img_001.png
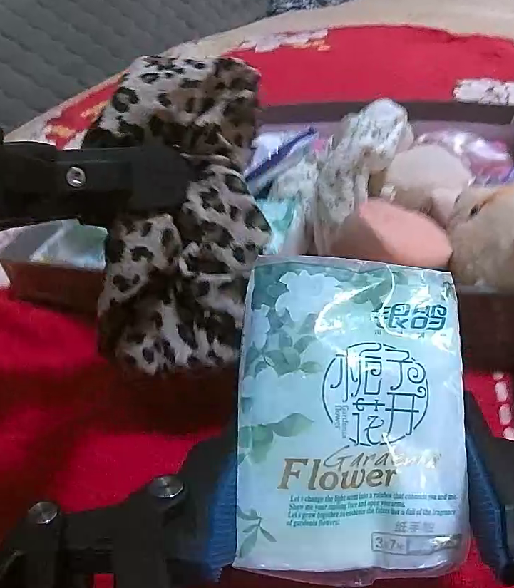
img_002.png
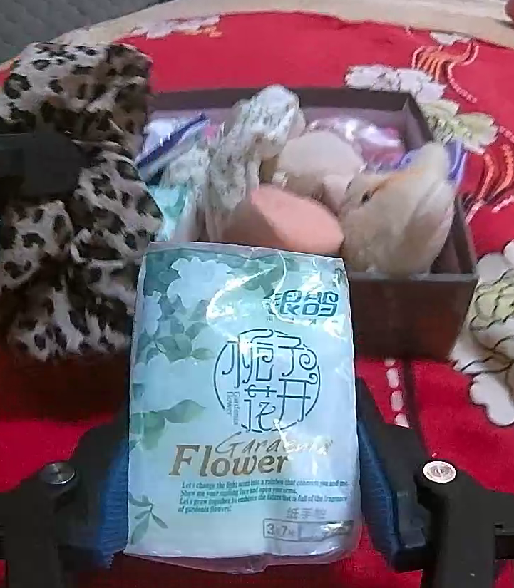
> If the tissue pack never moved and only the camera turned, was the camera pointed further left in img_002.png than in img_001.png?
no
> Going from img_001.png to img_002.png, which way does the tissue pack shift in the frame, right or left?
left
